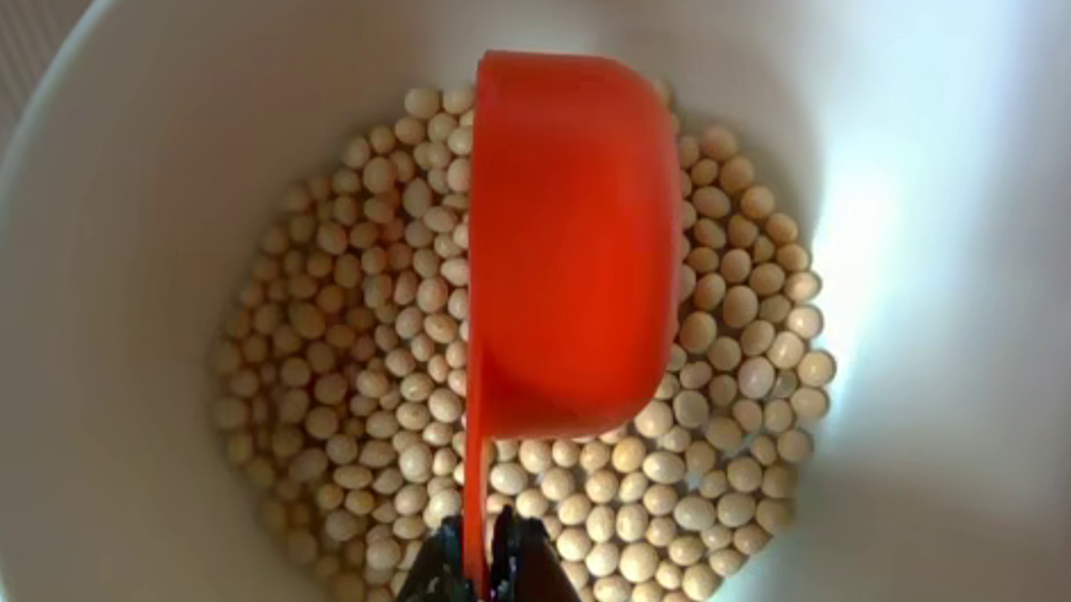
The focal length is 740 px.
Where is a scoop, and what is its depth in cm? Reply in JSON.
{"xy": [574, 164], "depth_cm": 9.7}
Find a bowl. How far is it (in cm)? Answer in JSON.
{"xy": [933, 71], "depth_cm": 13.3}
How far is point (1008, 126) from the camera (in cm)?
12.7
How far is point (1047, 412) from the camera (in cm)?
12.9
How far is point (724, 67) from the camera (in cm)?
15.2
